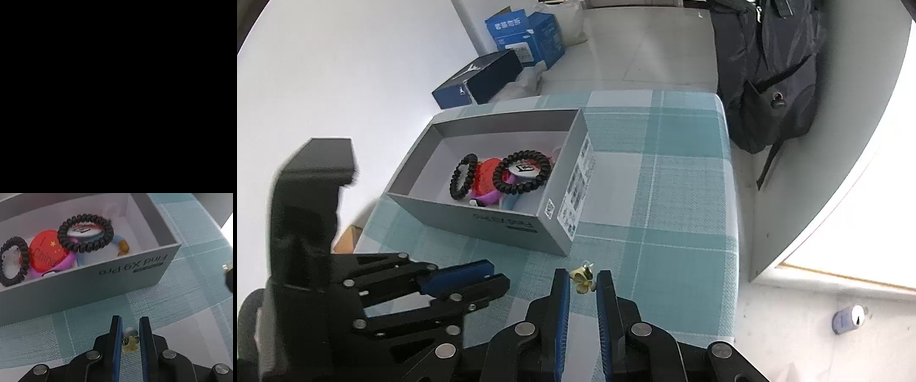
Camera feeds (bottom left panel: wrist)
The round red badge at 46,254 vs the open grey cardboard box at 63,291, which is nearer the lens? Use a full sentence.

Of the round red badge at 46,254 and the open grey cardboard box at 63,291, the one in front from the camera's view is the open grey cardboard box.

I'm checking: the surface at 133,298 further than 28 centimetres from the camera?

No.

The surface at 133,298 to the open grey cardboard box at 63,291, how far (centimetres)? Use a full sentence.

Between the surface at 133,298 and the open grey cardboard box at 63,291, the distance is 6.7 centimetres.

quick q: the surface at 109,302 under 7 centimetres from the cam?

No.

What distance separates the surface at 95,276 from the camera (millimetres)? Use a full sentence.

Relative to the camera, the surface at 95,276 sits at a depth of 110 millimetres.

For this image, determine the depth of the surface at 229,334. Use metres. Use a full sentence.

The surface at 229,334 lies at roughly 0.142 metres from the camera.

